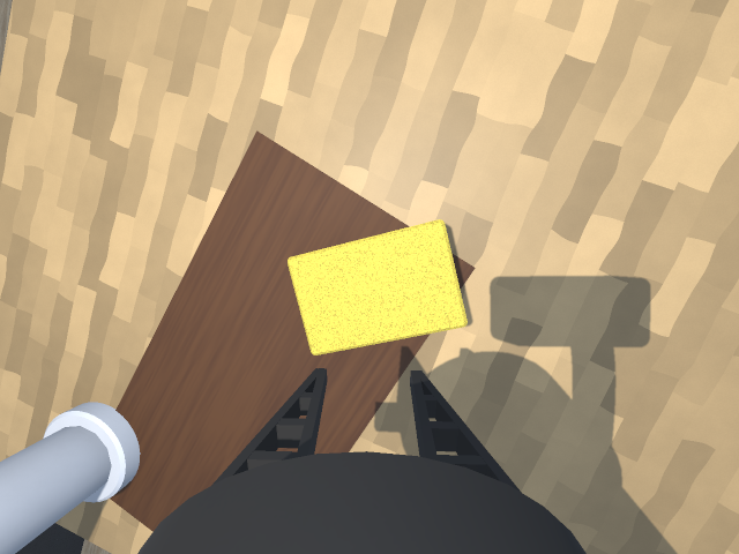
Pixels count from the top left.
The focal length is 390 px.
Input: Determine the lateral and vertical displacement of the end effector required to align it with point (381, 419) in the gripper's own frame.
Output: right by 0.9 centimetres; down by 13.3 centimetres
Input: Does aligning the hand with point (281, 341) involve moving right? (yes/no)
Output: no
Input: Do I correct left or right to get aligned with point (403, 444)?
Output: right
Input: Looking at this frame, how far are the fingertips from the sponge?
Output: 12.3 centimetres
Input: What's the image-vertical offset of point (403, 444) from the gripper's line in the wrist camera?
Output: down by 15.2 centimetres
